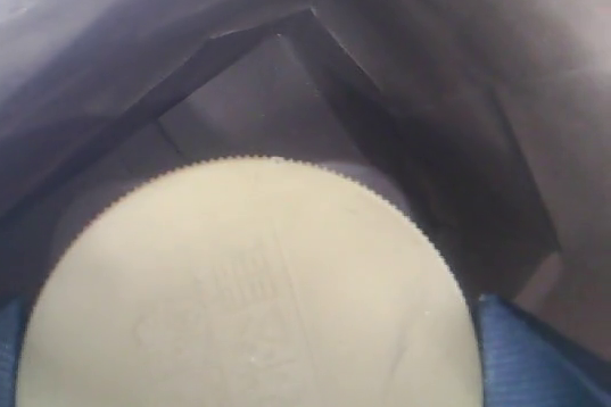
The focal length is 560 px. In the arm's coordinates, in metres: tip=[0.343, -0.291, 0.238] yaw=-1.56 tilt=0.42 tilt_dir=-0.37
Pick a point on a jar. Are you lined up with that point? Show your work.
Jar: at (247, 325)
Spot straight below the gripper: (253, 335)
Gap right in the image ≈ -0.006 m
Gap up in the image ≈ 0.008 m
Image right, in the arm's axes = (cos(yaw), sin(yaw)) = (cos(-1.56), sin(-1.56)) = (0.011, -1.000)
Image up, in the arm's axes = (-sin(yaw), cos(yaw)) = (1.000, 0.011)
Move = gap right × image right + gap up × image up = -0.006 × (0.011, -1.000) + 0.008 × (1.000, 0.011) = (0.008, 0.006) m
Target = tip + move = (0.343, -0.291) + (0.008, 0.006) = (0.351, -0.285) m
Length of the move = √(0.008² + 0.006²) = 0.010 m
Lined up (within 0.02 m)? 0.010 < 0.02, so yes
